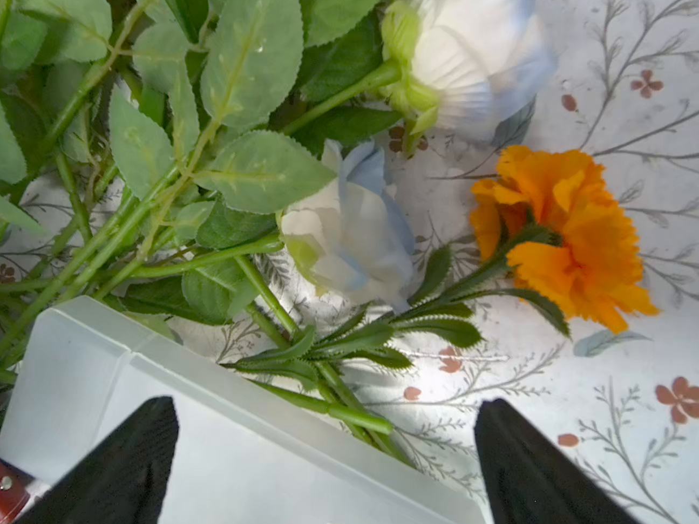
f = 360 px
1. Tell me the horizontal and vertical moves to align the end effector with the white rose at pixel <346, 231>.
The offset is 0.5cm to the right and 2.1cm up.
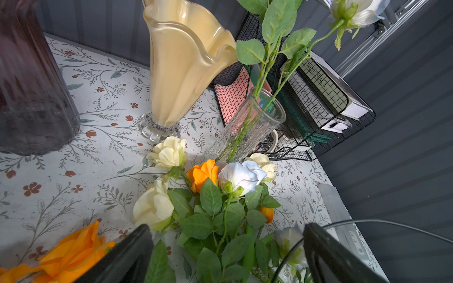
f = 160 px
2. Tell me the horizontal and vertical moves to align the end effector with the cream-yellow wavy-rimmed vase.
The offset is 4.0cm to the left and 9.8cm up.
